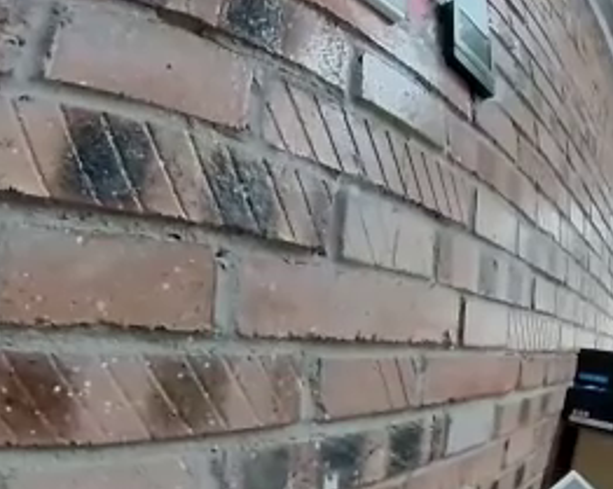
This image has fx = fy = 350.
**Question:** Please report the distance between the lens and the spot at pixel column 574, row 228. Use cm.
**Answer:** Maybe 60.3 cm.

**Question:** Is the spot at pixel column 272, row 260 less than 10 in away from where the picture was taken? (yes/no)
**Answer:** yes

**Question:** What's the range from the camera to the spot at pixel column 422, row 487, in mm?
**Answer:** It's 289 mm away.

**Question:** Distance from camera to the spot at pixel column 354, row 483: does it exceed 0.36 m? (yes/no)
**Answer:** no

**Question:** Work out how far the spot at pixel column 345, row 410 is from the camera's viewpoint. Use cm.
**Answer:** It's 24.0 cm away.

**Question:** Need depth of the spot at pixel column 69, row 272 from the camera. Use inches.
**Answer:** 6.0 in, roughly.

